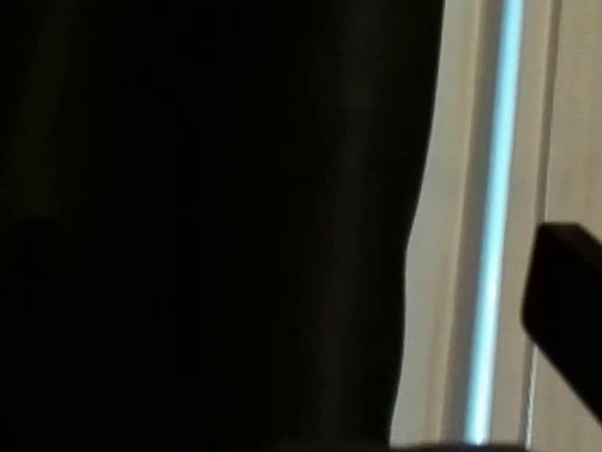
Query: Does the point at [595, 220] lie beyond 0.66 m of the camera? Yes or no?
Result: No
Query: How far does the camera sit from the point at [517, 216]? (Unit: m) Roughly is fine. Digits only.
Result: 0.39
Query: Can you tell me whether the point at [286, 279] or the point at [523, 172] is closer to the camera?
Result: point at [286, 279]
Query: I'd like the distance from the camera to the point at [460, 282]. (Unit: m) Roughly is fine. Digits only.
Result: 0.39
Query: how far away is the point at [358, 110] from the camera in this shot
(Unit: m) Roughly is fine. Digits only.
Result: 0.34
Query: How far away does the point at [44, 171] sit from the point where this was shot? (Unit: m) Roughly is fine. Digits only.
Result: 0.32
